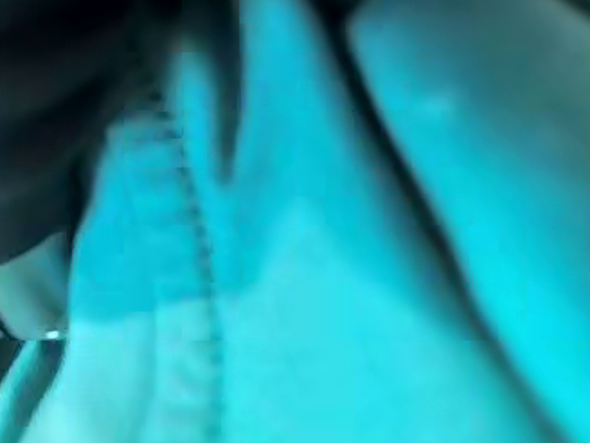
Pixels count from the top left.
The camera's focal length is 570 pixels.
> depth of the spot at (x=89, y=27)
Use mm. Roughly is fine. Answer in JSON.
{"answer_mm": 74}
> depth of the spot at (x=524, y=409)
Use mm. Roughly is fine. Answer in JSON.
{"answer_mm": 77}
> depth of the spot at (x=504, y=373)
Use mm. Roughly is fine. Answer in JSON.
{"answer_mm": 78}
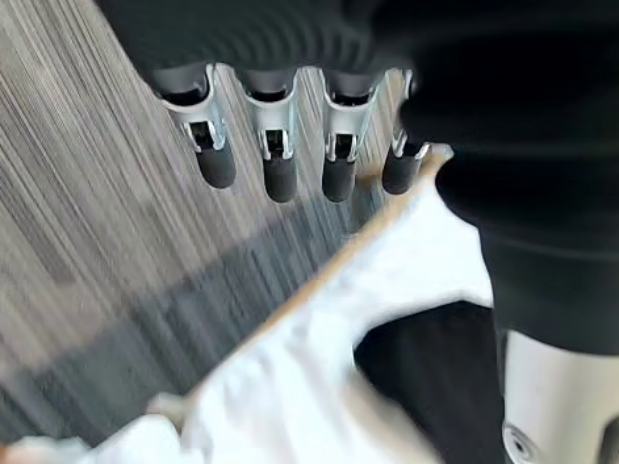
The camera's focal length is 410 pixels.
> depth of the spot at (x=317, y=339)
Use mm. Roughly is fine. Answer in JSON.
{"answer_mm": 414}
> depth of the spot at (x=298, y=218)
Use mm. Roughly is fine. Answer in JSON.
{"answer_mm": 1057}
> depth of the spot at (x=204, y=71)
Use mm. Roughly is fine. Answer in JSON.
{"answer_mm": 112}
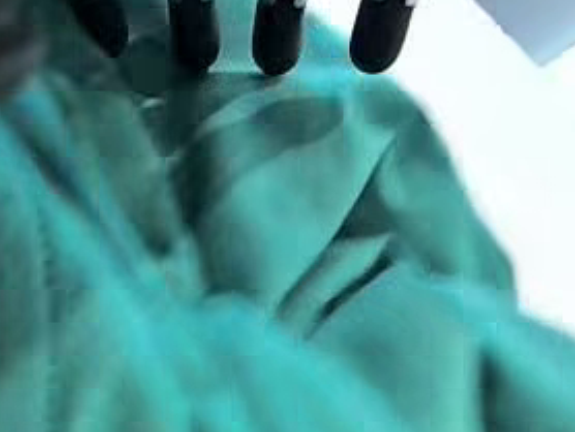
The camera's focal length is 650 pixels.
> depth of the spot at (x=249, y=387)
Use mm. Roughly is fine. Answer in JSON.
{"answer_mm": 105}
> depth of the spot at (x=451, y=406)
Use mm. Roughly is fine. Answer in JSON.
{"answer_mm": 131}
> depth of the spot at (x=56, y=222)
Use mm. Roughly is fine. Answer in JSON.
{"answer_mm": 101}
